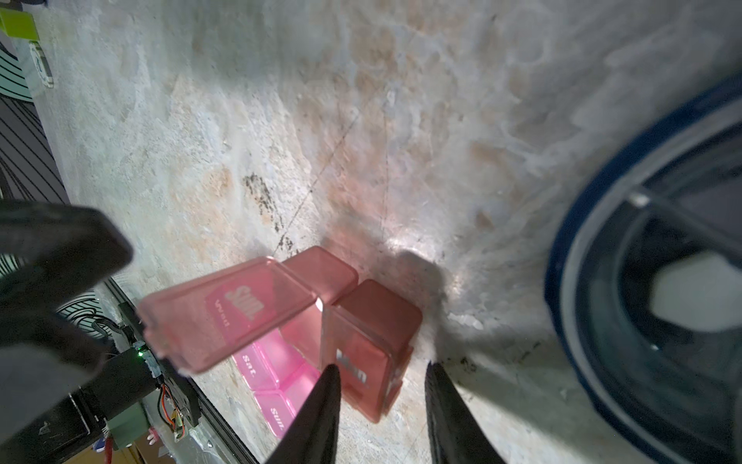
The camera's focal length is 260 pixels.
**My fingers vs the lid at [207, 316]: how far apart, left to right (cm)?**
From here, 5.3 cm left.

